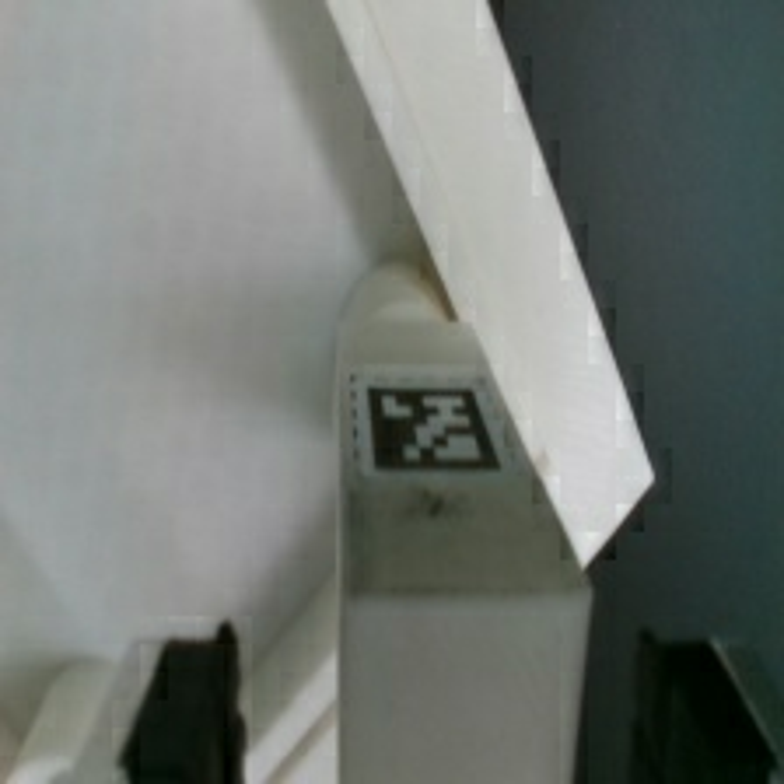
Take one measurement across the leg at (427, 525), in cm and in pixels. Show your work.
Actual span ≈ 3.0 cm
Edges: (341, 525), (561, 525)
Span in the image = 561 - 341 = 220 px
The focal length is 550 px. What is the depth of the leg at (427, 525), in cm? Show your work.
Distance from the camera = focal length · actual span / span in the image = 550 · 3.0 / 220 = 7.5 cm
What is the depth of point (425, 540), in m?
0.072
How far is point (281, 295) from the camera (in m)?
0.149
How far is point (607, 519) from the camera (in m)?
0.141
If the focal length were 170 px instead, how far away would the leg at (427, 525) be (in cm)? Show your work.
Distance from the camera = focal length · actual span / span in the image = 170 · 3.0 / 220 = 2.3 cm
